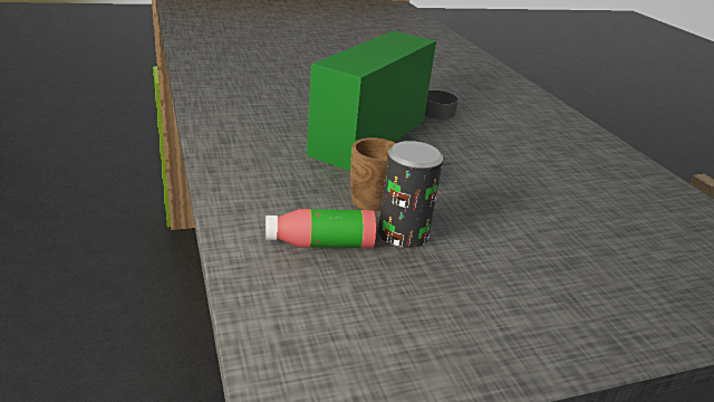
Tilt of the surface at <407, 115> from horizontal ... 90°
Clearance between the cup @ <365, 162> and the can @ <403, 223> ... 2.5cm
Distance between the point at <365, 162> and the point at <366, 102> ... 13.4cm
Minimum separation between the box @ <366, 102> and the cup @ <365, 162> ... 5.0cm
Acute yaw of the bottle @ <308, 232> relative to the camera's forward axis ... 80°
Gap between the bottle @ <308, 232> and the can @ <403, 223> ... 1.2cm
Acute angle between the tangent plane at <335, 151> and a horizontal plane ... 90°
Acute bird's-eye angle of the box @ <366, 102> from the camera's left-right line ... 59°
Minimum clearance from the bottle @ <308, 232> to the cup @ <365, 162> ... 5.3cm
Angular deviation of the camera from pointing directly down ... 59°
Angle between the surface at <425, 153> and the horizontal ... 0°
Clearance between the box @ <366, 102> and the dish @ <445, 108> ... 2.3cm
